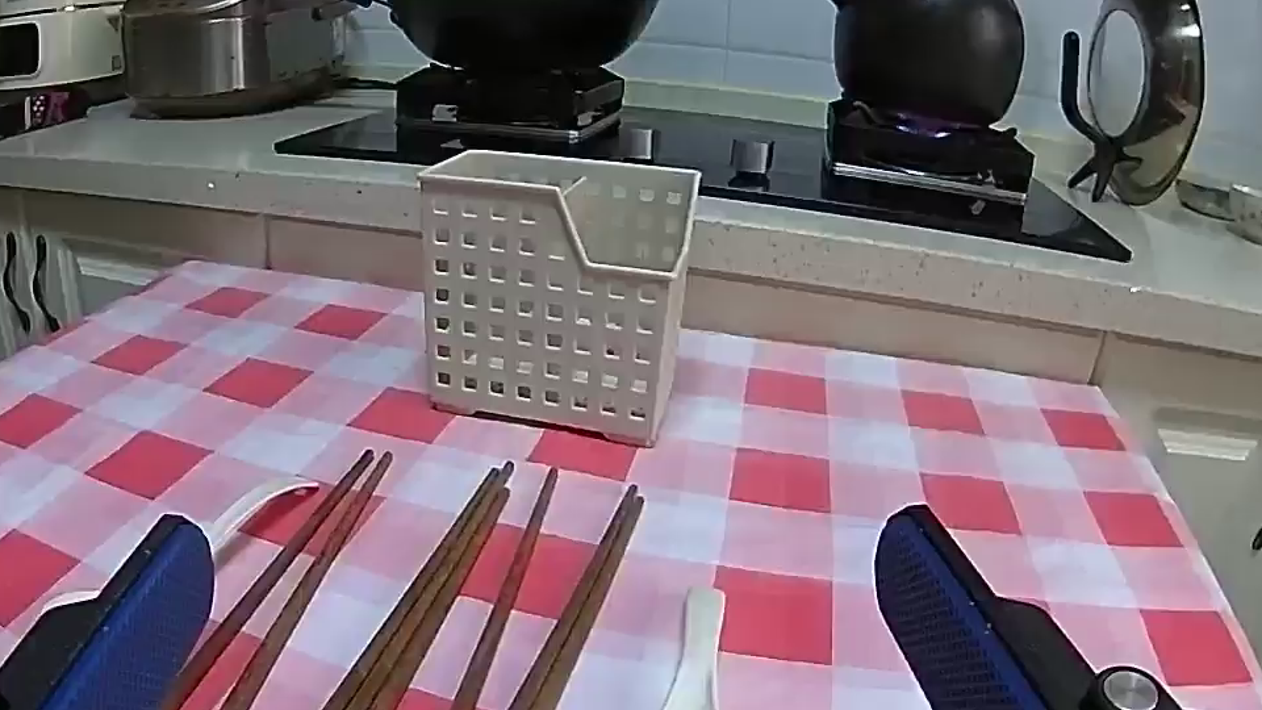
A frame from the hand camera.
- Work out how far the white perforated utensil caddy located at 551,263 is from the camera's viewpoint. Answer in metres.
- 0.439 m
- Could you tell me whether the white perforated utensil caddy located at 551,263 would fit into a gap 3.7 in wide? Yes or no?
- no
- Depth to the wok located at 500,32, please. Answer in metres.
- 0.798 m
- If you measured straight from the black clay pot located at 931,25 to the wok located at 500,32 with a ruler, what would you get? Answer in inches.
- 17.0 in
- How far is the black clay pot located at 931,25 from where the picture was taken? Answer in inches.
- 27.2 in
